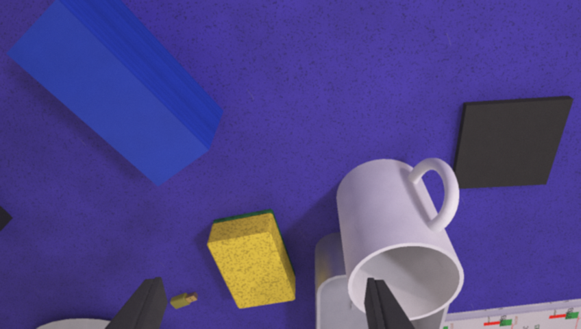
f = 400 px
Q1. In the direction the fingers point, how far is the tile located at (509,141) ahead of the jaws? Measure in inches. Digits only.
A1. 8.8

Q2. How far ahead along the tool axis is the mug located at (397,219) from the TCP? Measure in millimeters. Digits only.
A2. 146

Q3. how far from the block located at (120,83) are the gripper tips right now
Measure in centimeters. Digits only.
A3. 19.7

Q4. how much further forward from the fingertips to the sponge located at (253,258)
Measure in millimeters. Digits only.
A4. 197

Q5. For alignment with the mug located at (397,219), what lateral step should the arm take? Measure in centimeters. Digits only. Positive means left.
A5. -8.8

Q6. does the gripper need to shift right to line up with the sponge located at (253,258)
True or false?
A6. False

